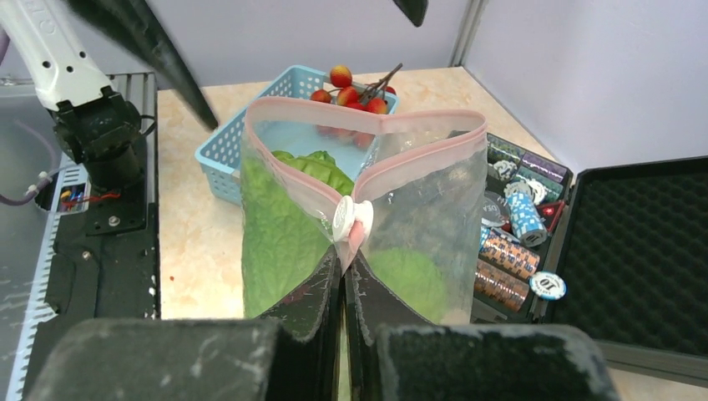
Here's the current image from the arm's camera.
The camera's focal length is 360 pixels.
So how far is the point at x=125, y=261 from the point at x=498, y=108, in millimetres? Answer in JSON.

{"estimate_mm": 761}

If I drew a straight line from the point at x=618, y=119 to the point at x=442, y=383, how long would it be, in millimetres? Answer in JSON.

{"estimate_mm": 748}

What's the spatial distance between the point at x=162, y=273 and the point at x=30, y=257, in millimetres? Answer in JSON.

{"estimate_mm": 158}

Identify whichever of the point at x=618, y=119 and the point at x=125, y=261 lies farther from the camera. Answer in JSON.

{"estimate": "point at x=618, y=119"}

How far into the scene is the point at x=498, y=108, counting from the camera, in millimetres? Answer in JSON.

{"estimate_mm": 803}

